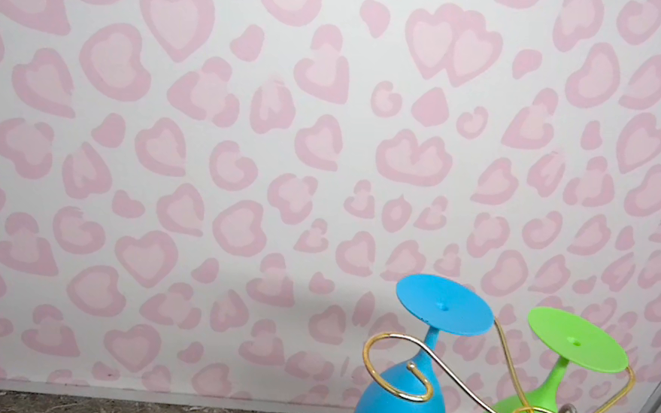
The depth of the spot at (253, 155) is 600 mm.
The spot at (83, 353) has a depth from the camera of 646 mm.
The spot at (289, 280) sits 672 mm from the camera.
